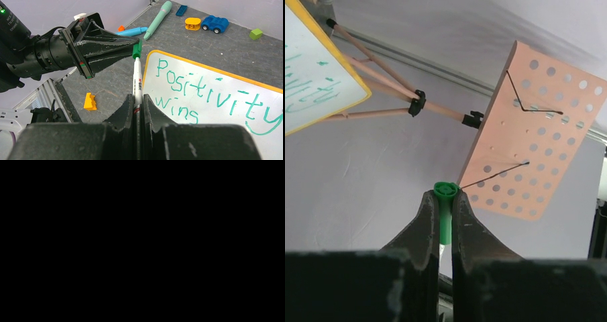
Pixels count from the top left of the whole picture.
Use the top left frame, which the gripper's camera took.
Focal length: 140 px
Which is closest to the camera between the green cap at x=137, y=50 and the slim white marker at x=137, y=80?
The slim white marker
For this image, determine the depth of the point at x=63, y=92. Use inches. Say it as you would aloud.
Twenty-six inches
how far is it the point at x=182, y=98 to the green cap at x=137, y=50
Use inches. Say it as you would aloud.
Seven inches
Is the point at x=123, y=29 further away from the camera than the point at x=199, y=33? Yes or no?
Yes
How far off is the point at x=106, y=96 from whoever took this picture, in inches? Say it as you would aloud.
Twenty-three inches
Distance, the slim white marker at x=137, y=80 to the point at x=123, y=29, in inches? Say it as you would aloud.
Twenty-six inches
